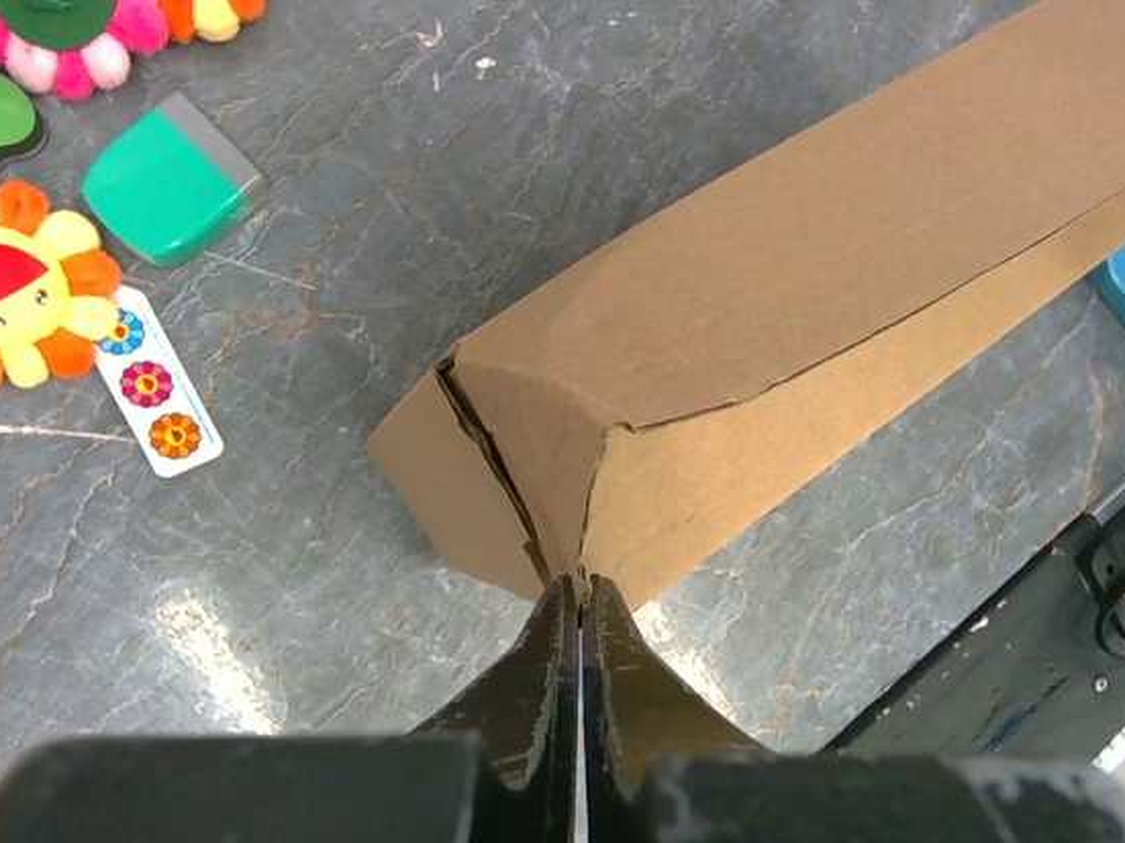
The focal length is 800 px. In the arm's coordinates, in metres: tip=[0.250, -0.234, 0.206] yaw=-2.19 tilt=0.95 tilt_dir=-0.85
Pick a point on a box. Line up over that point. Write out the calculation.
Box: pixel (623, 419)
Where the gripper would land: (455, 555)
Offset right in the image ~ -0.004 m
Offset up in the image ~ 0.028 m
Image right, in the arm's axes = (cos(yaw), sin(yaw)) = (cos(-2.19), sin(-2.19)) = (-0.580, -0.814)
Image up, in the arm's axes = (-sin(yaw), cos(yaw)) = (0.814, -0.580)
Move = offset right * image right + offset up * image up = -0.004 * (-0.580, -0.814) + 0.028 * (0.814, -0.580) = (0.025, -0.013) m
New position = tip + move = (0.250, -0.234) + (0.025, -0.013) = (0.275, -0.247) m
Distance to move = sqrt(0.025**2 + (-0.013)**2) = 0.028 m
Lined up already (within 0.02 m)? 0.028 >= 0.02, so no
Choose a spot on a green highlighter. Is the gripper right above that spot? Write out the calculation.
Green highlighter: pixel (168, 184)
Where the gripper would land: (455, 555)
Offset right in the image ~ -0.104 m
Offset up in the image ~ 0.134 m
Image right, in the arm's axes = (cos(yaw), sin(yaw)) = (cos(-2.19), sin(-2.19)) = (-0.580, -0.814)
Image up, in the arm's axes = (-sin(yaw), cos(yaw)) = (0.814, -0.580)
Move = offset right * image right + offset up * image up = -0.104 * (-0.580, -0.814) + 0.134 * (0.814, -0.580) = (0.169, 0.007) m
New position = tip + move = (0.250, -0.234) + (0.169, 0.007) = (0.419, -0.227) m
Distance to move = sqrt(0.169**2 + 0.007**2) = 0.169 m
Lined up (within 0.02 m)? 0.169 >= 0.02, so no
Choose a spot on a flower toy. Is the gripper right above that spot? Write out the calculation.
Flower toy: pixel (23, 280)
Where the gripper would land: (455, 555)
Offset right in the image ~ -0.148 m
Offset up in the image ~ 0.096 m
Image right, in the arm's axes = (cos(yaw), sin(yaw)) = (cos(-2.19), sin(-2.19)) = (-0.580, -0.814)
Image up, in the arm's axes = (-sin(yaw), cos(yaw)) = (0.814, -0.580)
Move = offset right * image right + offset up * image up = -0.148 * (-0.580, -0.814) + 0.096 * (0.814, -0.580) = (0.164, 0.065) m
New position = tip + move = (0.250, -0.234) + (0.164, 0.065) = (0.414, -0.169) m
Distance to move = sqrt(0.164**2 + 0.065**2) = 0.176 m
Lined up (within 0.02 m)? 0.176 >= 0.02, so no
